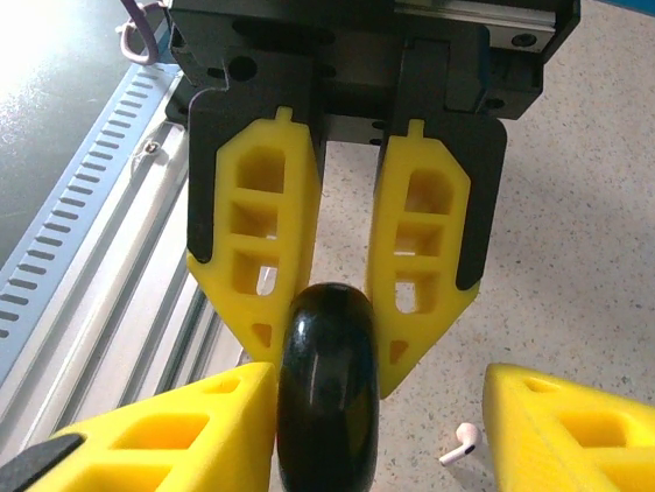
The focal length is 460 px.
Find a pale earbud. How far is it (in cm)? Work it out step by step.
Location: (470, 436)
Edge pixels: (441, 463), (476, 427)
Apparent span = √((476 - 441)² + (463 - 427)²) = 50 px
Real span ≈ 3.2 cm
Depth = focal length · real span / apparent span = 460 · 3.2 / 50 = 29.4 cm
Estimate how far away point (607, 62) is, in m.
0.510
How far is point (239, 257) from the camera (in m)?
0.103
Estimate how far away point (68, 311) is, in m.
0.301
